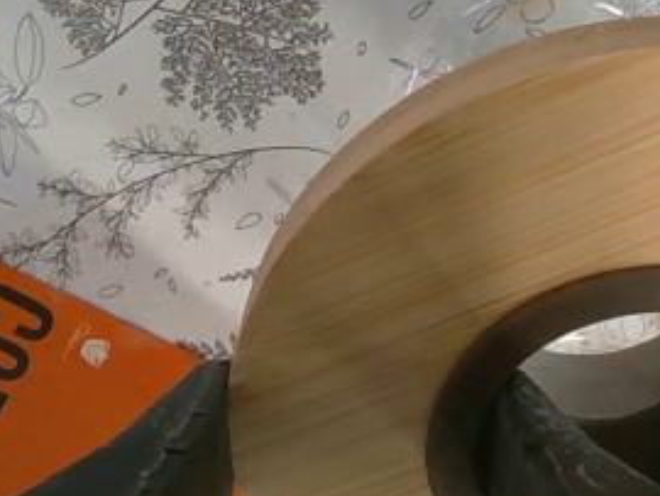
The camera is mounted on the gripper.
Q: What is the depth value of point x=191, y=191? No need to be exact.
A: roughly 0.29 metres
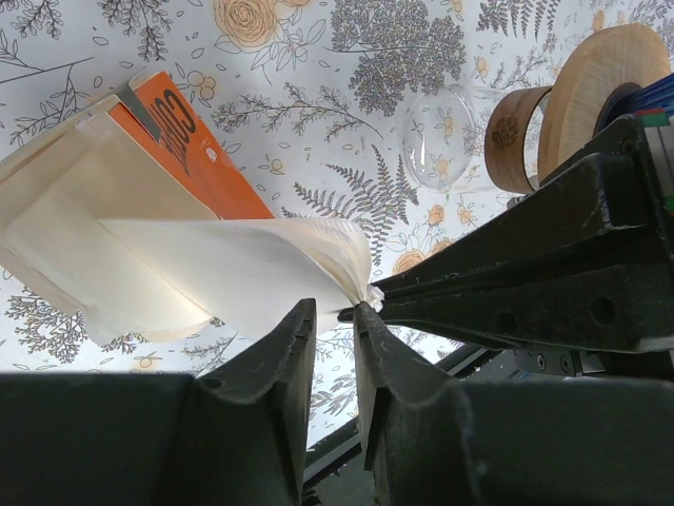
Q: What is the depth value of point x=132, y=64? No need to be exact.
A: roughly 0.23 metres
